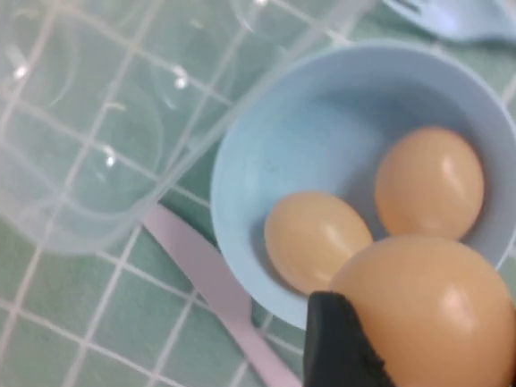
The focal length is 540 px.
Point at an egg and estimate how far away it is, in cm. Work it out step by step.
Pixel: (314, 231)
Edge pixels: (278, 271), (344, 202)
Size in the image = √((344 - 278)² + (271 - 202)²) = 95 px
Actual size ≈ 4.3 cm
Depth = focal length · actual size / size in the image = 540 · 4.3 / 95 = 24.4 cm
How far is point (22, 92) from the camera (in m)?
0.270
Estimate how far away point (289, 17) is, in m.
0.250
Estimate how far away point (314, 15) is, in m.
0.249
